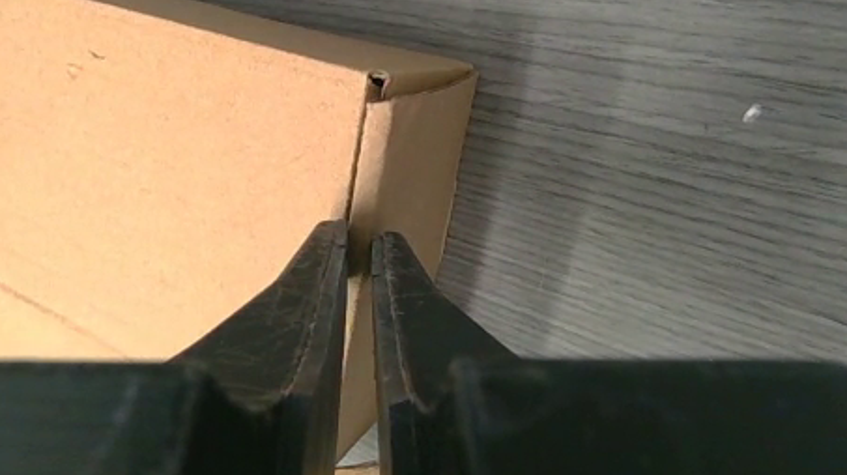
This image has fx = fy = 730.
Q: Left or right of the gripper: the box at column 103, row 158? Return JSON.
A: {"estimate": "left"}
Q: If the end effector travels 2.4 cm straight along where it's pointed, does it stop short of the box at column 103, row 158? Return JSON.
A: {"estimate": true}
